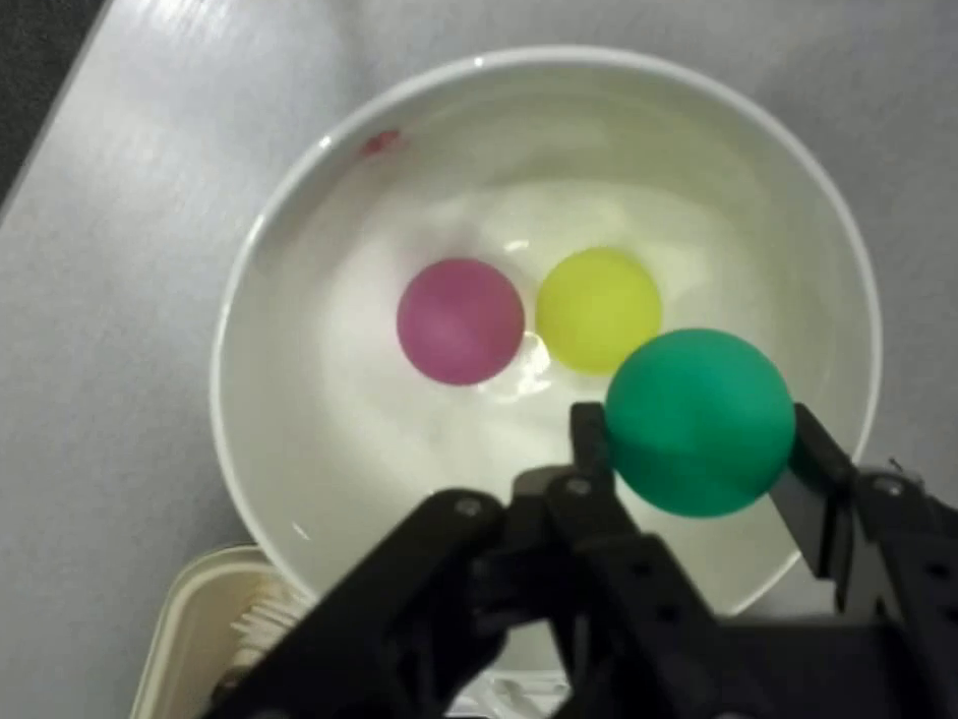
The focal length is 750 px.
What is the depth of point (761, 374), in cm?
15.7
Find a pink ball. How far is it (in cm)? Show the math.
Location: (459, 305)
Endpoints: (461, 258), (461, 384)
Size in pixels = 384 - 258 = 126 px
Actual size ≈ 3.8 cm
Depth = focal length × actual size / size in pixels = 750 × 3.8 / 126 = 22.6 cm
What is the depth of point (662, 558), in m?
0.099
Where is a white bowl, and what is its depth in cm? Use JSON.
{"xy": [567, 151], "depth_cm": 21.9}
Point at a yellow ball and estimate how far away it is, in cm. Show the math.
Location: (599, 300)
Endpoints: (549, 350), (643, 268)
Size in pixels = √((643 - 549)² + (350 - 268)²) = 125 px
Actual size ≈ 3.9 cm
Depth = focal length × actual size / size in pixels = 750 × 3.9 / 125 = 23.4 cm
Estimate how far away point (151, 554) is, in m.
0.284
